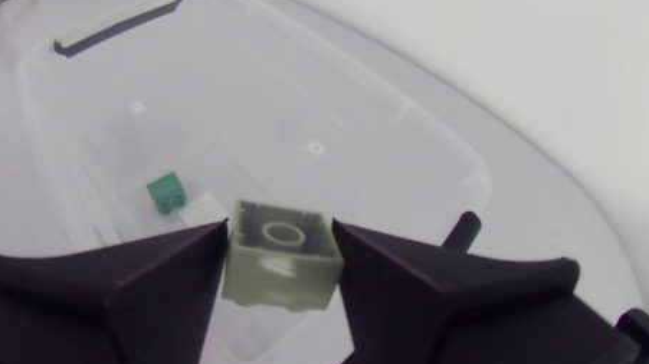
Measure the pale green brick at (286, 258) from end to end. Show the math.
Physical size: about 3.6 cm
Opposite edges: (229, 250), (342, 266)
Size in pixels = sqrt((342 - 229)^2 + (266 - 250)^2) = 114 px
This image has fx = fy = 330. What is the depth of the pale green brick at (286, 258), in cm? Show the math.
Distance from the camera = focal length * physical size / size in pixels = 330 * 3.6 / 114 = 10.4 cm
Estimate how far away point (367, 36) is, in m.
0.549
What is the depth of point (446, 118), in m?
0.438
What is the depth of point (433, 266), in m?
0.063
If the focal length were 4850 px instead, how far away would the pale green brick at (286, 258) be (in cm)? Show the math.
Distance from the camera = focal length * physical size / size in pixels = 4850 * 3.6 / 114 = 153.2 cm
